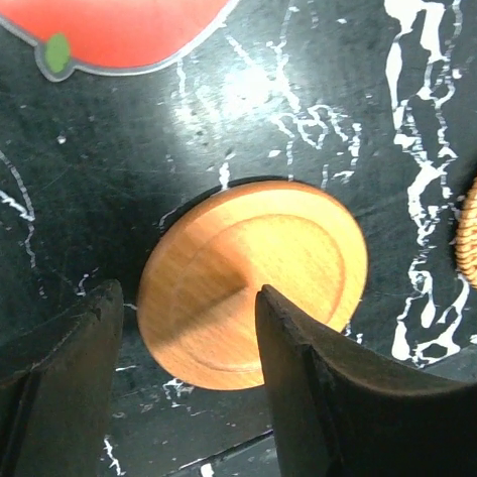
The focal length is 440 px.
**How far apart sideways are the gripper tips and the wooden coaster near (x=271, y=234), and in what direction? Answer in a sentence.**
The left-right offset of the wooden coaster near (x=271, y=234) with respect to the end effector is 3.0 centimetres right.

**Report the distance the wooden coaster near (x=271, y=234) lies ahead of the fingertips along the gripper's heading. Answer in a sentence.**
Ignoring sideways offset, the wooden coaster near (x=271, y=234) is ahead of the fingertips along the gripper's axis by 1.7 centimetres.

